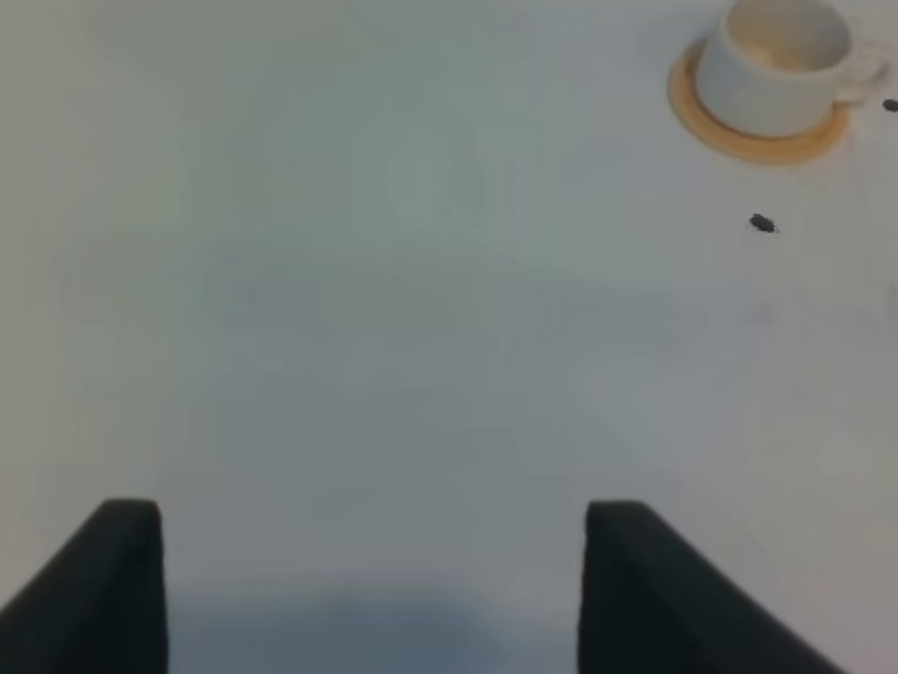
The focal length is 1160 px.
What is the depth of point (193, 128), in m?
0.448
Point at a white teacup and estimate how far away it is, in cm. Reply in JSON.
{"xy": [784, 58], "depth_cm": 45.2}
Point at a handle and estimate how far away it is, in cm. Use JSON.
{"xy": [868, 73], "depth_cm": 46.2}
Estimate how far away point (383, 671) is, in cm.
31.8
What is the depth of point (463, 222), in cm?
41.9
